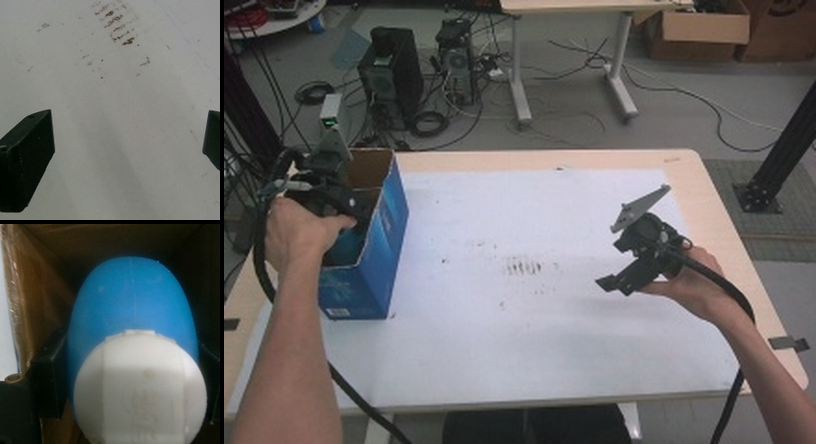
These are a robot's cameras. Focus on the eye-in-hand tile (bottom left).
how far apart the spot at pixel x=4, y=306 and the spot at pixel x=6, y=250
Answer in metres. Estimated: 0.202 m.
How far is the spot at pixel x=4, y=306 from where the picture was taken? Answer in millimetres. 259 mm.
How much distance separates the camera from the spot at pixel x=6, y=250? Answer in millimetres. I'd say 81 mm.
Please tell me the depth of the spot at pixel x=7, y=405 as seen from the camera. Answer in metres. Depth: 0.058 m.
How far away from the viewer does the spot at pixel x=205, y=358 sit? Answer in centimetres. Estimated at 8.0 cm.
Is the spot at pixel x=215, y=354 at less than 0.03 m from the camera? No
